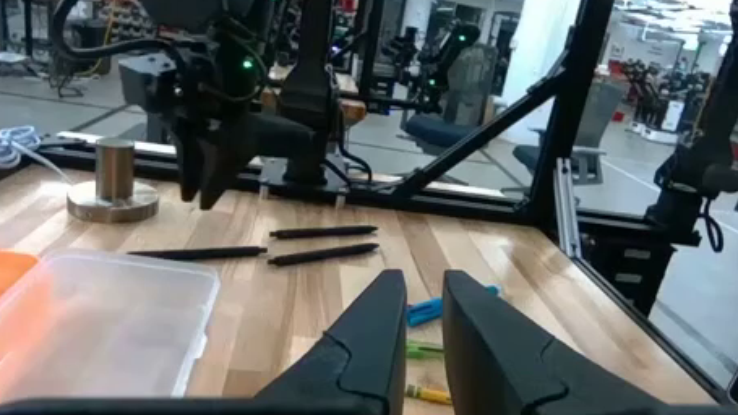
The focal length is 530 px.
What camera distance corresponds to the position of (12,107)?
4.011 metres

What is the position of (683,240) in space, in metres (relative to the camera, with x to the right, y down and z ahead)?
(0.513, 0.054, 0.838)

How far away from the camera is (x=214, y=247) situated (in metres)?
0.564

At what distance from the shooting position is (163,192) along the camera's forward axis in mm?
697

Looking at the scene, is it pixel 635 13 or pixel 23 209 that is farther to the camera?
pixel 635 13

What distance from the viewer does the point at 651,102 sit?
462.0cm

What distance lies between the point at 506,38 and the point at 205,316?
488.8 cm

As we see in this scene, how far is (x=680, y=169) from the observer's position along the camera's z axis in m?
0.812

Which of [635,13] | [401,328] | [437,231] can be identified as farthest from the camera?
[635,13]

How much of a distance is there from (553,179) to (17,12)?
5.710m

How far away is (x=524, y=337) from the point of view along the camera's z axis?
0.242 ft

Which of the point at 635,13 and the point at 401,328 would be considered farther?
the point at 635,13

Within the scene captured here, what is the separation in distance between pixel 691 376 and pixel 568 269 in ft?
0.691

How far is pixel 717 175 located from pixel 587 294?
36.8cm

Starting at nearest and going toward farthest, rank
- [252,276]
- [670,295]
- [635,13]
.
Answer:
[252,276], [670,295], [635,13]

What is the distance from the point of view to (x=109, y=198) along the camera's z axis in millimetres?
600

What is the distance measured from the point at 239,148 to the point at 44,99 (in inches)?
188.79

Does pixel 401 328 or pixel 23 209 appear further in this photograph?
pixel 23 209

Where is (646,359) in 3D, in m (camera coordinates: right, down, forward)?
(0.260, 0.142, 0.483)

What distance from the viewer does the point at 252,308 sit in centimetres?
46.5

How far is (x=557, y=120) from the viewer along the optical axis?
752 mm

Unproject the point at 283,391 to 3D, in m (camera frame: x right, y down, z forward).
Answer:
(-0.010, 0.021, 0.061)

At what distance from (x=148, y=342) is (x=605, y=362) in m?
0.388
